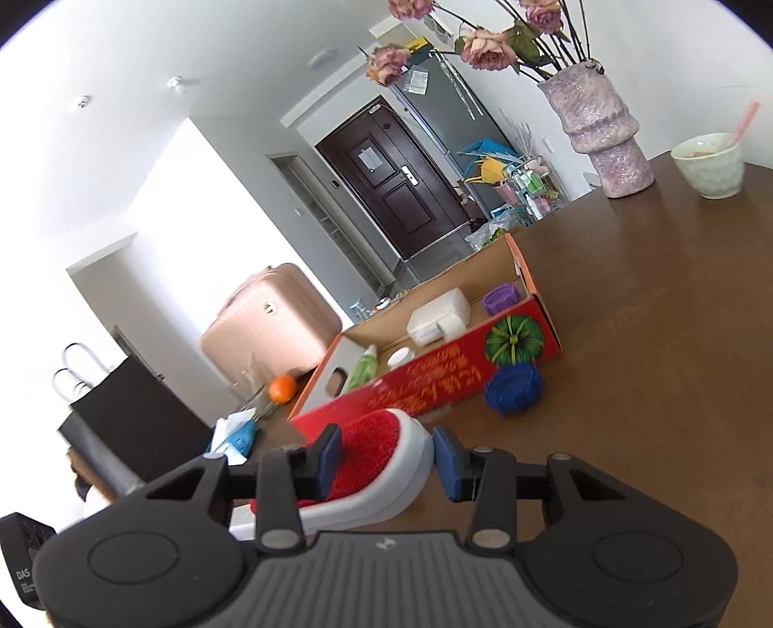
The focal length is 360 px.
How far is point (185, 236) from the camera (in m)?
2.932
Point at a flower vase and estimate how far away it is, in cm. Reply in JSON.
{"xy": [599, 125], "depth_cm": 41.0}
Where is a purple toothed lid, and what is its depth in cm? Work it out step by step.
Location: (503, 293)
Opposite edges: (483, 307), (517, 290)
Size in pixels = √((517 - 483)² + (307 - 290)²) = 38 px
True size ≈ 4.8 cm
Depth = focal length · true size / size in pixels = 360 · 4.8 / 38 = 45.5 cm
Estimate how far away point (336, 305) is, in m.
3.102
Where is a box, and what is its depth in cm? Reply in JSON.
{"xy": [444, 374], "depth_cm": 34.9}
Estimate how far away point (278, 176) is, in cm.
325.7
